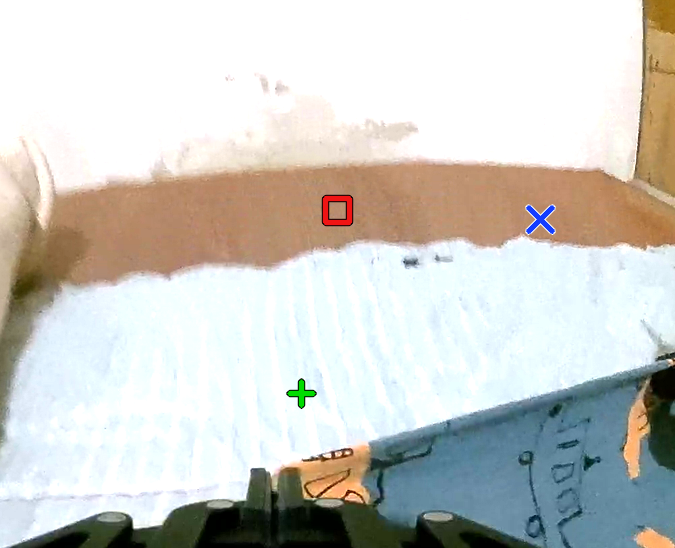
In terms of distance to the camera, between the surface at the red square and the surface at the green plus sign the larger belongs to the surface at the red square.
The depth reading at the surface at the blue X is 886 millimetres.
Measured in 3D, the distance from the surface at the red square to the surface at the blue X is 382 millimetres.
